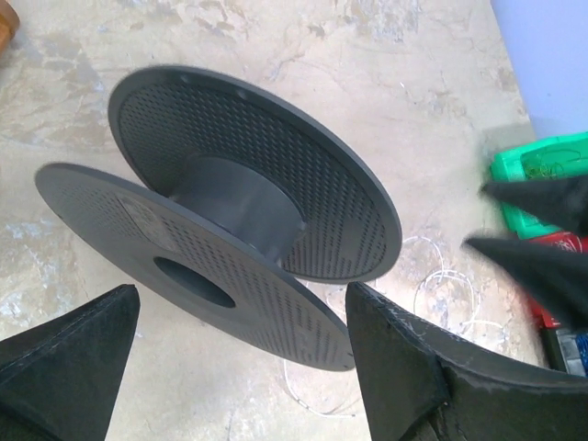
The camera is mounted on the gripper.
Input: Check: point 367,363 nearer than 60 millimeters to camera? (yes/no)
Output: no
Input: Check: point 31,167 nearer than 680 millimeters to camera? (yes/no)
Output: yes
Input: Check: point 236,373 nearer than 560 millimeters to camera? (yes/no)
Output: yes
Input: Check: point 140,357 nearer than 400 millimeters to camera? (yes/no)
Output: yes
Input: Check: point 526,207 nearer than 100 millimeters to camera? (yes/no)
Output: no
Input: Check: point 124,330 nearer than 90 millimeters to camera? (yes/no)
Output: no
